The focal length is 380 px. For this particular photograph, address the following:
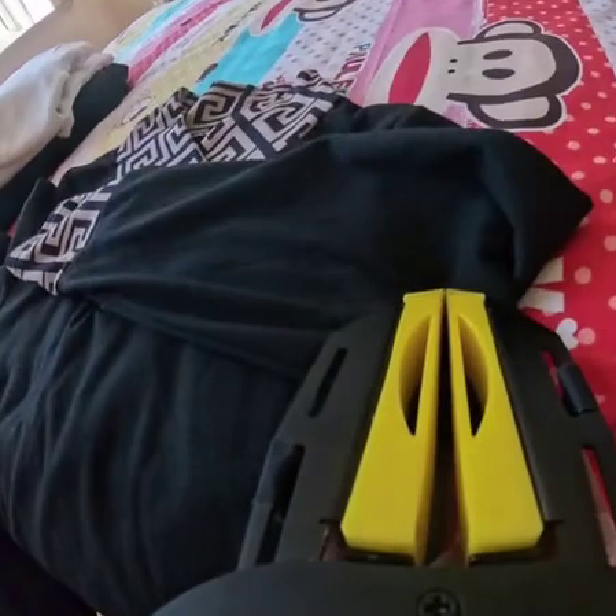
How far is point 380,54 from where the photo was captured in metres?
0.395

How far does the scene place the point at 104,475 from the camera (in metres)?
0.212

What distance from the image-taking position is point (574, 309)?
0.149 metres

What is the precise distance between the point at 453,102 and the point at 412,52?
0.445 feet

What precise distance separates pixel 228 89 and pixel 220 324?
33.7 centimetres

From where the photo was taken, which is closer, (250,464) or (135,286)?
(250,464)

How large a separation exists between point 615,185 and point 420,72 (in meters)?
0.245

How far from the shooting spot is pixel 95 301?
283 millimetres

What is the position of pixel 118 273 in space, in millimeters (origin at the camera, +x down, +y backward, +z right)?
(-25, -281, -143)

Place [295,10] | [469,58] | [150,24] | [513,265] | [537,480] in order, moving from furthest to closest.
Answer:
1. [150,24]
2. [295,10]
3. [469,58]
4. [513,265]
5. [537,480]

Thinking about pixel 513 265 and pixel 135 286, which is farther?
pixel 135 286

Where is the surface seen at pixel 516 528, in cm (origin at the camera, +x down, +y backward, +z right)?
(3.8, -5.2, 3.3)

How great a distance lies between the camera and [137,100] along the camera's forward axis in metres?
0.625

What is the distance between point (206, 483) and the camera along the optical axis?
181 mm

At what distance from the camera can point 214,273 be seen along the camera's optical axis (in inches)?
9.60

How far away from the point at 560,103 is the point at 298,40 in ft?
1.362

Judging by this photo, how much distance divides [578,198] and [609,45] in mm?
273

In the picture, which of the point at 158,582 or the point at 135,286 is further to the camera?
the point at 135,286

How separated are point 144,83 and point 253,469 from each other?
31.02 inches

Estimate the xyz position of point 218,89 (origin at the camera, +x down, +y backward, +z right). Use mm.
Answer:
(-256, -431, -122)

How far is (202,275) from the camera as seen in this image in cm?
24.8

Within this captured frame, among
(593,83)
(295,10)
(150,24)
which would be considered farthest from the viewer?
(150,24)

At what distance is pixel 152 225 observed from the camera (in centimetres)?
28.9
